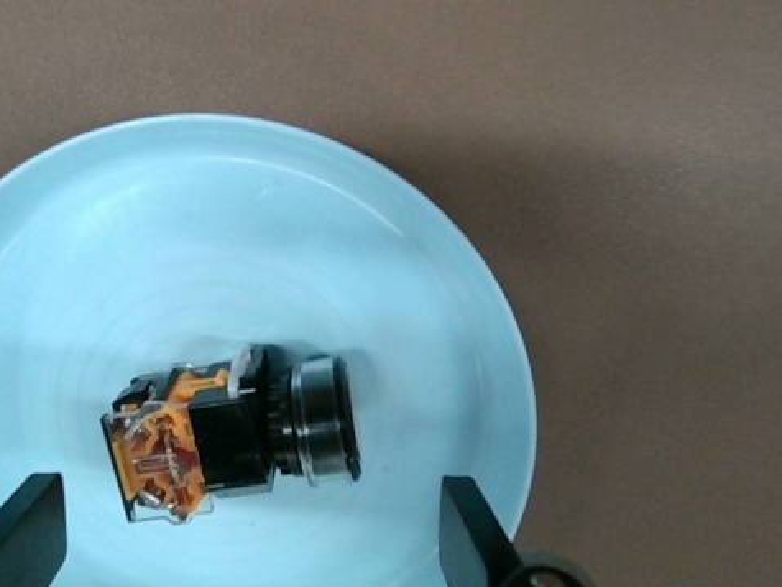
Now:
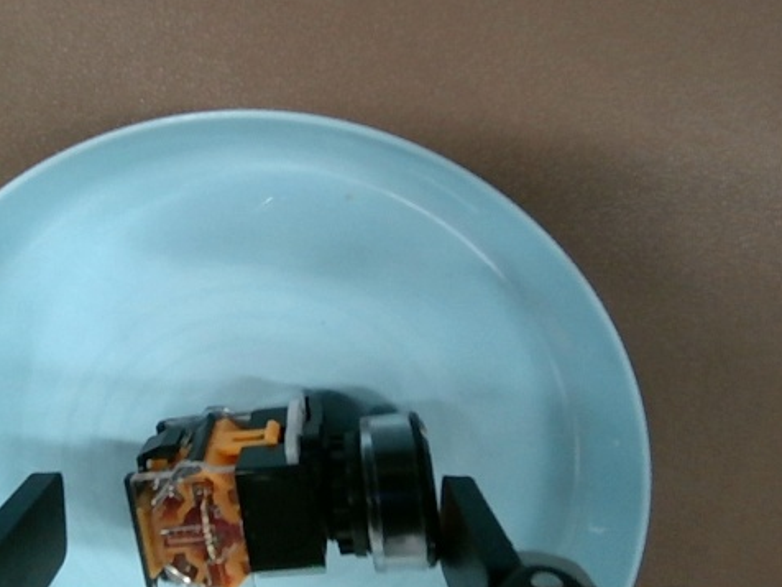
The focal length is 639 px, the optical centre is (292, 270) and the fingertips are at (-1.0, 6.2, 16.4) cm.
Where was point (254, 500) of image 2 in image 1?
[205, 431]
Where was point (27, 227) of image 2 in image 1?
[12, 220]
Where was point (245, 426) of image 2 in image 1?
[202, 376]
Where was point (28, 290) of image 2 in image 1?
[18, 273]
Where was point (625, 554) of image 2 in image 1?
[518, 467]
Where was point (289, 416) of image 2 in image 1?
[233, 362]
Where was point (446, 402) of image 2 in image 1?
[370, 349]
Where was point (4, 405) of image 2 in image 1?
[3, 370]
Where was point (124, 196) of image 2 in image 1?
[92, 190]
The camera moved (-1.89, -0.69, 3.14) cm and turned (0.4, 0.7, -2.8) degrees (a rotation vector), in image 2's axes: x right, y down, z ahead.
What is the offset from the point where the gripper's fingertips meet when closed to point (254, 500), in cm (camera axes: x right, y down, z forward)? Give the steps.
Match in image 1: (205, 431)
Lens distortion: small
With the camera's turn undone = (205, 431) rotated by (-0.4, -0.7, 2.8) degrees = (189, 431)
Parallax in y = 431 − 500 = -69 px
Pixels from centre = 431 − 270 = 161 px
Depth = (focal length × move down − pixels from centre × move ahead) / parallax = (639 × (-0.69) − 161 × 3.14) / (-69) = (-440.91 − 505.54) / (-69) = -946.45 / (-69) = 13.7 cm
Right of the camera = (x − centre x) × depth / focal length = (254 − 292) × 13.7 / 639 = -0.8 cm
Down from the camera = (y − centre y) × depth / focal length = (500 − 270) × 13.7 / 639 = 4.9 cm
From the fingertips = (right, down, depth) − fingertips = (-0.8, 4.9, 13.7) − (-1.0, 6.2, 16.4) = (0.2, -1.3, -2.7) cm
Would closing now pinch that exact spot? maybe
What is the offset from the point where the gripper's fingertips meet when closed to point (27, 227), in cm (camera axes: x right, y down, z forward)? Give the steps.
Match in image 1: (12, 220)
Lens distortion: small, but there's too little parallax to triangulate reliably
Estimated depth ≈ 14.5 cm
Right of the camera = (x − centre x) × depth / focal length = (27 − 292) × 14.5 / 639 = -6.0 cm
Down from the camera = (y − centre y) × depth / focal length = (227 − 270) × 14.5 / 639 = -1.0 cm
From the fingertips = (right, down, depth) − fingertips = (-6.0, -1.0, 14.5) − (-1.0, 6.2, 16.4) = (-5.0, -7.2, -1.9) cm
Would closing now pinch that exact spot? no
